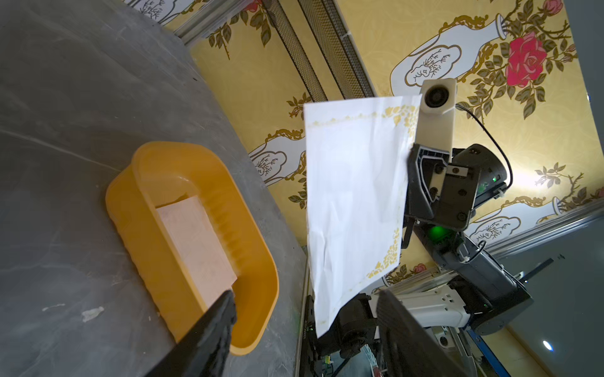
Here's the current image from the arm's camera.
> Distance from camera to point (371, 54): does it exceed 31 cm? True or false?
True.
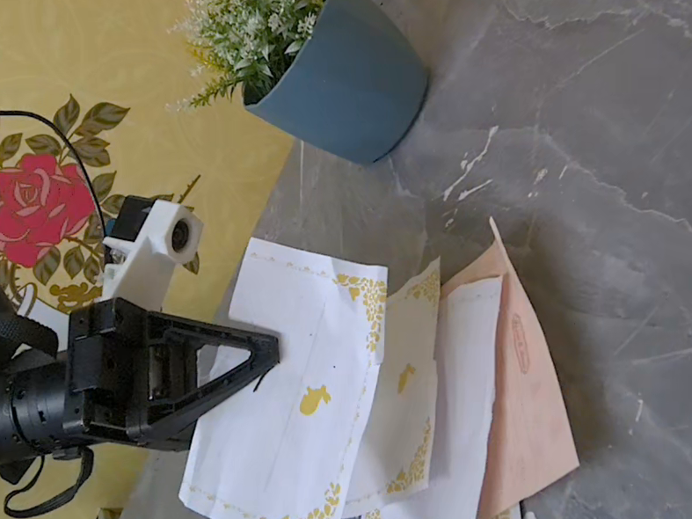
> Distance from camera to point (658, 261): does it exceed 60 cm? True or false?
False.
